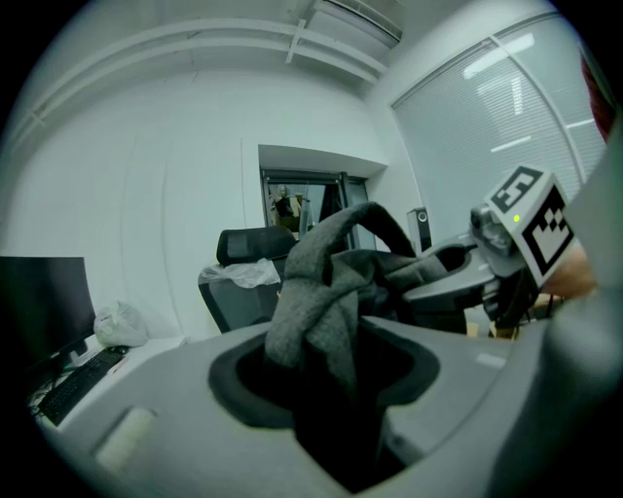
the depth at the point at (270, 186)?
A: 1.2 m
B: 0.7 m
A

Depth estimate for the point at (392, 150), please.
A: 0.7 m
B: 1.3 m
B

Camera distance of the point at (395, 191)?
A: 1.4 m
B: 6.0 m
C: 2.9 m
A

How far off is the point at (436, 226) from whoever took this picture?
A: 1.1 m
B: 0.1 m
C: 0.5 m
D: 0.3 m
A

